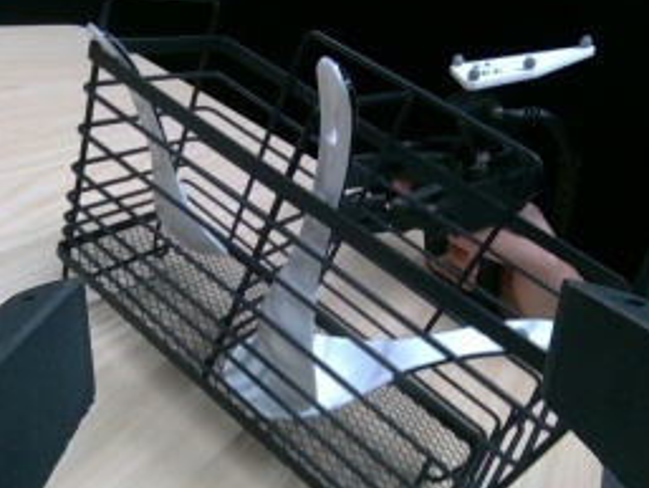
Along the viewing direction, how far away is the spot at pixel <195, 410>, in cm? Approx. 24.1 cm
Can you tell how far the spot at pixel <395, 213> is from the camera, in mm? Approx. 328 mm
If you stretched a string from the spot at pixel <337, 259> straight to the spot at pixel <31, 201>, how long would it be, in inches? Approx. 7.9 in
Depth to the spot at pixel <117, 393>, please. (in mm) Approx. 231 mm
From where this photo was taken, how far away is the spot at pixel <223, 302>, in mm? Approx. 306 mm
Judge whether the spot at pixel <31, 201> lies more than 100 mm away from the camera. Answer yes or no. Yes
